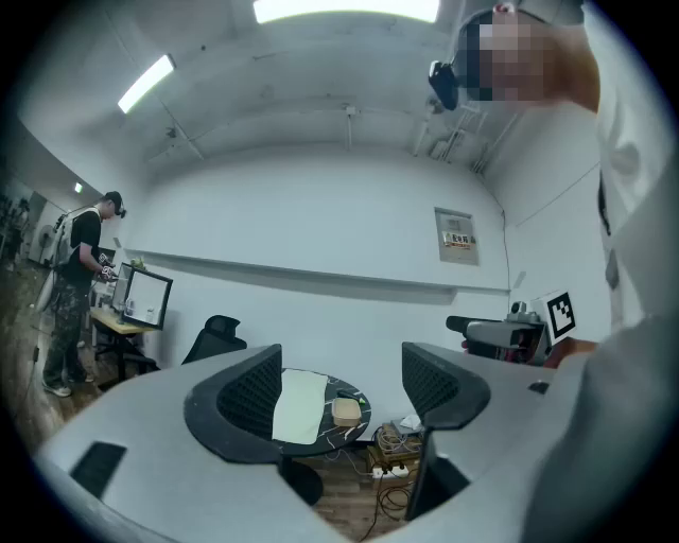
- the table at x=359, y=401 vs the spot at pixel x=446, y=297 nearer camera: table at x=359, y=401
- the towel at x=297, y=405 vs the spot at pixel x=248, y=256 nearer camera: towel at x=297, y=405
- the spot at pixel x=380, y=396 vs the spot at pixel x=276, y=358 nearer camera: spot at pixel x=276, y=358
